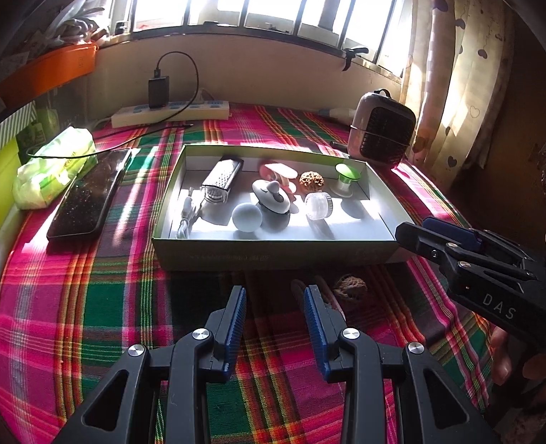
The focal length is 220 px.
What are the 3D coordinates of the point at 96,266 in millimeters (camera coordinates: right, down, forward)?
(-150, 35, 139)

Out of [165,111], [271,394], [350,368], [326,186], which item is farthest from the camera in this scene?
[165,111]

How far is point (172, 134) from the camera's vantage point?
1.072 feet

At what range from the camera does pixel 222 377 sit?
62mm

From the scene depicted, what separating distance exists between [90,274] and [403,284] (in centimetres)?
29.0

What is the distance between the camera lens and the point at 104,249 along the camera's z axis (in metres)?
0.152

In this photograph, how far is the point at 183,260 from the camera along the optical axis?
5.65 inches

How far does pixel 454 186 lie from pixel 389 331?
1.001 metres

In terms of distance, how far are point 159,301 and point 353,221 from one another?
20.8 centimetres

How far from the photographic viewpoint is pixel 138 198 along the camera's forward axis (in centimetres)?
20.6

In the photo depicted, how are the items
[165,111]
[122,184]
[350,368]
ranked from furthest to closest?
[165,111] > [122,184] > [350,368]

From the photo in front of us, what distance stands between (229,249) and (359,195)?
20.6cm

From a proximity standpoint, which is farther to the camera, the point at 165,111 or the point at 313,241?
the point at 165,111

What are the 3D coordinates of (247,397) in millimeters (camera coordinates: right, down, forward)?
(-16, 105, 101)

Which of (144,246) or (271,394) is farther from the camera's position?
(144,246)

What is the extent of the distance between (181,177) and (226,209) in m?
0.068

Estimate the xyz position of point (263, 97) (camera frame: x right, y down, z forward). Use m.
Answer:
(-0.025, -0.336, 0.527)

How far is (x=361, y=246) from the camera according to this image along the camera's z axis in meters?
0.167

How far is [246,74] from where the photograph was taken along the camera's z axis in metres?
0.469

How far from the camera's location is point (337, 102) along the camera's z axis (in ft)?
1.886

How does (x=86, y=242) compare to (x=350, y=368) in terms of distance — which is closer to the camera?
(x=350, y=368)

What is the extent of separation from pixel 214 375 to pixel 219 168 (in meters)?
0.199

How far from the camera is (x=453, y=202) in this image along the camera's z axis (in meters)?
0.774
